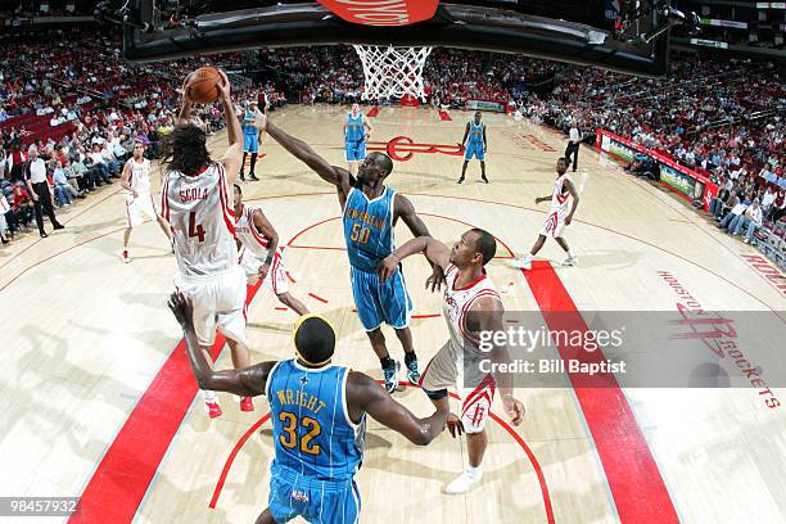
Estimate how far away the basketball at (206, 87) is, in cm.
354.1
